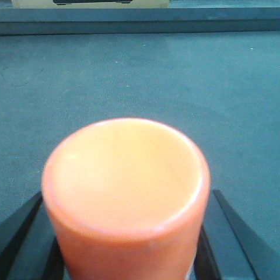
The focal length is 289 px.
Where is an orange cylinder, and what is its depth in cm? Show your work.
Position in the image: (125, 175)
Endpoints: (43, 198), (207, 198)
Apparent span = 207 − 43 = 164 px
Physical span ≈ 4.5 cm
Distance from the camera = focal length × physical span ÷ apparent span = 289 × 4.5 ÷ 164 = 7.9 cm
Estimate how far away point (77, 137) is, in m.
0.099
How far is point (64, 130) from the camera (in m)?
0.569
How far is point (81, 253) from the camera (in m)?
0.078
